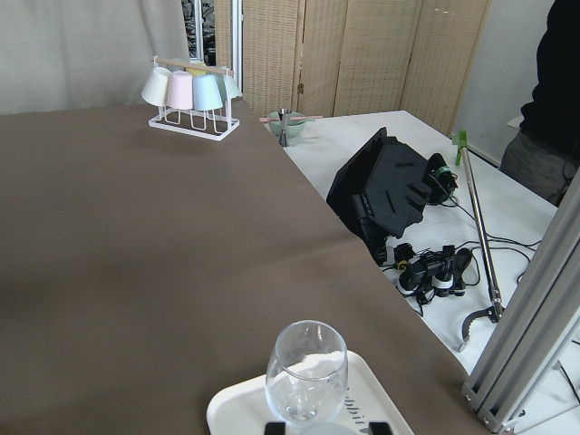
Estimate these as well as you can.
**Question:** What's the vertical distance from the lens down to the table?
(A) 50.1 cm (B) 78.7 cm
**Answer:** (A)

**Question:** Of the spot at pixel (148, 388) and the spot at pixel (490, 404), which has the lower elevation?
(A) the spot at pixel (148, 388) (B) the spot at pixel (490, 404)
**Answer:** (A)

